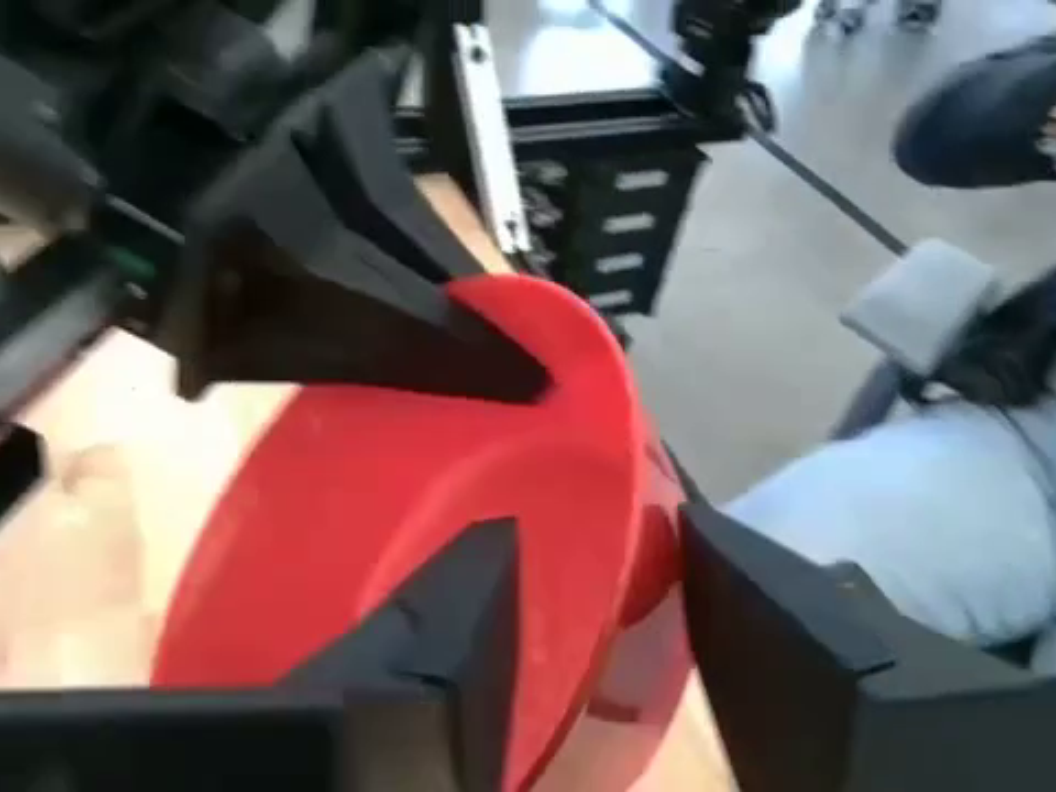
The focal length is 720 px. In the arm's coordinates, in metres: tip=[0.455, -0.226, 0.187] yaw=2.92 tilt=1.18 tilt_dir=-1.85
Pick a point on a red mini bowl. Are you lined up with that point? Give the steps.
Red mini bowl: at (379, 465)
Where the gripper would land if lowered straight down: (552, 656)
Gap right in the picture ~ -0.041 m
Gap up in the picture ~ 0.052 m
Picture right, in the arm's axes = (cos(yaw), sin(yaw)) = (cos(2.92), sin(2.92)) = (-0.976, 0.220)
Picture up, in the arm's axes = (-sin(yaw), cos(yaw)) = (-0.220, -0.976)
Move = gap right * picture right + gap up * picture up = -0.041 * (-0.976, 0.220) + 0.052 * (-0.220, -0.976) = (0.029, -0.060) m
New position = tip + move = (0.455, -0.226) + (0.029, -0.060) = (0.484, -0.286) m
Distance to move = sqrt(0.029**2 + (-0.060)**2) = 0.067 m
Lined up (within 0.02 m)? 0.067 >= 0.02, so no
